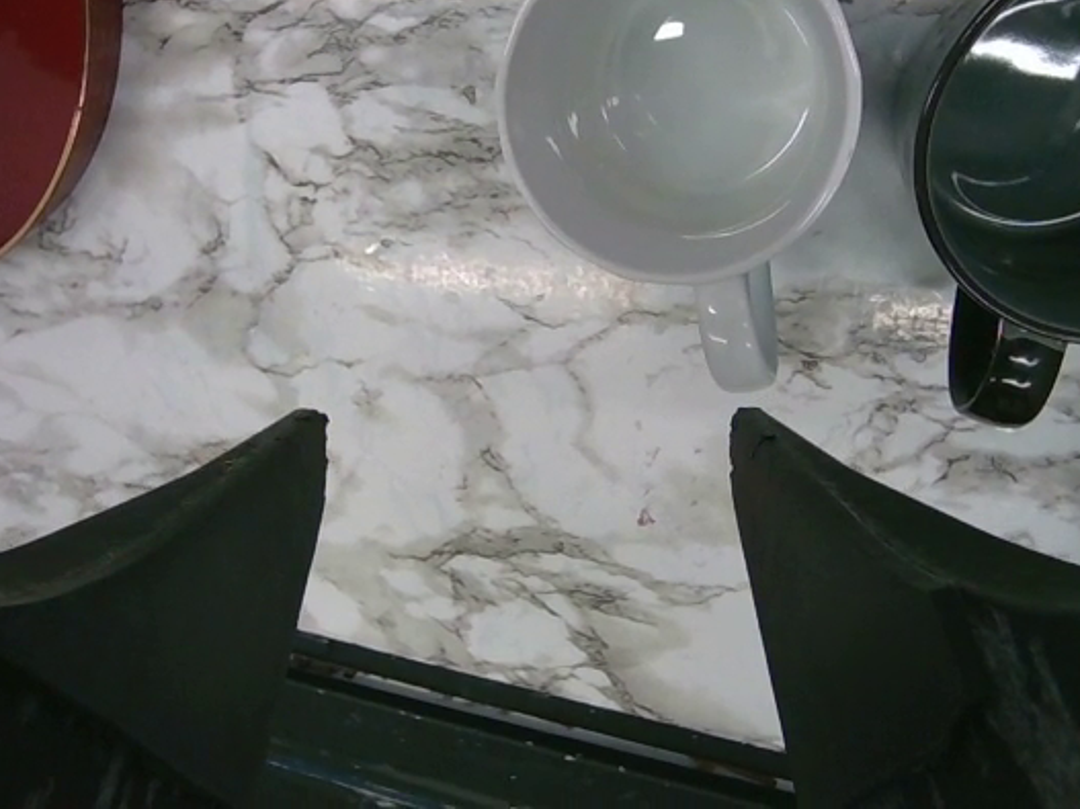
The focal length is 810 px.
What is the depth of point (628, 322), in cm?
30.9
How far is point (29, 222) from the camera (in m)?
0.335
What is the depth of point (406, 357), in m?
0.341
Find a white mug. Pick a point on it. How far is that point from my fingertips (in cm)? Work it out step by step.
Where the fingertips would meet: pixel (525, 428), depth: about 14.9 cm
White mug: pixel (683, 93), depth: about 27.5 cm
Forward = object depth - fingertip depth = 27.5 - 14.9 = 12.6 cm
Right of the fingertips: about 4.9 cm
Down from the fingertips: about -9.8 cm
Straight-line distance = sqrt(forward^2 + right^2 + down^2) = sqrt(12.6^2 + 4.9^2 + (-9.8)^2) = 16.7 cm
